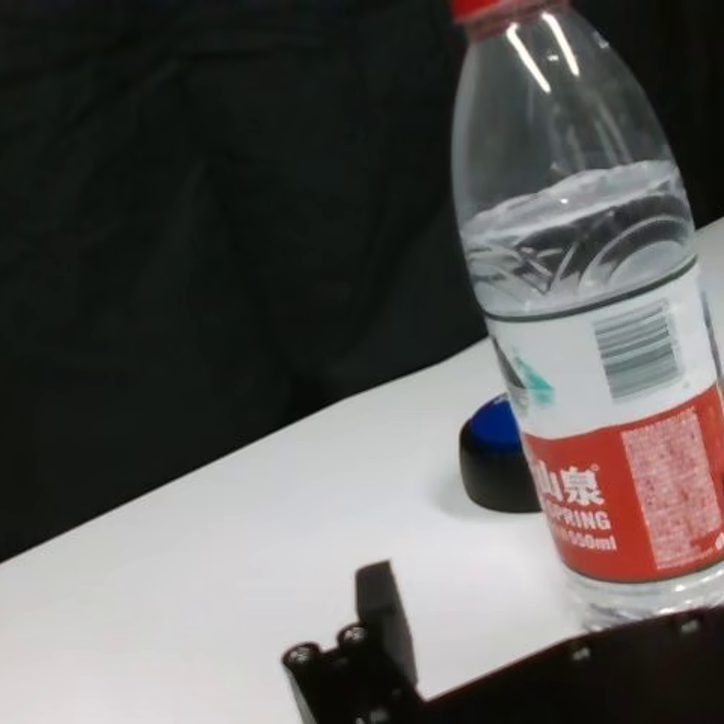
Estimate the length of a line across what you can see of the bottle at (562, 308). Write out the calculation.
Real size ≈ 6.0 cm
Edges: (487, 323), (699, 281)
Size in the image = sqrt((699 - 487)^2 + (323 - 281)^2) = 216 px
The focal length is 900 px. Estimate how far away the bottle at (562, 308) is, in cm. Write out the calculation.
Depth = focal length * real size / size in the image = 900 * 6.0 / 216 = 25.0 cm
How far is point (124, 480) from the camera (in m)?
0.597
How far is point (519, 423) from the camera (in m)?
0.287
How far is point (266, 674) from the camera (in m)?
0.362
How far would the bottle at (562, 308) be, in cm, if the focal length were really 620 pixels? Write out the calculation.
Depth = focal length * real size / size in the image = 620 * 6.0 / 216 = 17.2 cm
